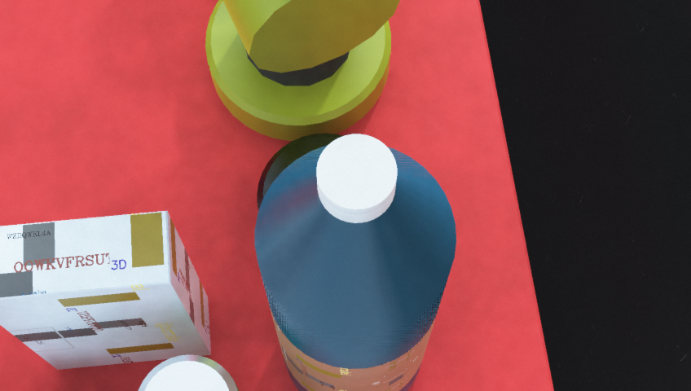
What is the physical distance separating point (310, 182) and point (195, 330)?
0.718 feet

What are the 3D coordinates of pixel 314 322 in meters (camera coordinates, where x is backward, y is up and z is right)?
(-0.480, -0.054, -0.013)

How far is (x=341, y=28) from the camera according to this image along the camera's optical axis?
0.646 metres

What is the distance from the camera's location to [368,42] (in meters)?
0.745

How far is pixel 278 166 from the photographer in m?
0.716

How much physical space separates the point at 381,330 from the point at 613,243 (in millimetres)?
541

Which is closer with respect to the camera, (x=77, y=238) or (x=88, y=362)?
(x=77, y=238)

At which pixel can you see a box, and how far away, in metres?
[102, 291], 0.550 metres

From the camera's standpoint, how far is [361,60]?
74.1cm

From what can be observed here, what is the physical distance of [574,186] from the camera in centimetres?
108.6

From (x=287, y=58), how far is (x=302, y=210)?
8.44 inches

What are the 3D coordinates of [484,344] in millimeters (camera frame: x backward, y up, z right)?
(-714, -94, 87)

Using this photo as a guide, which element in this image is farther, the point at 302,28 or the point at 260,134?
the point at 260,134

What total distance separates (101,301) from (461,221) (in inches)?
10.44

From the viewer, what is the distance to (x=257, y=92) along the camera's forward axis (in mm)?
733

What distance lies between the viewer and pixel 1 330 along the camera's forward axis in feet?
2.353

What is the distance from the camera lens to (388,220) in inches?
17.38

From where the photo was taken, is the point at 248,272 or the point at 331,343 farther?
the point at 248,272
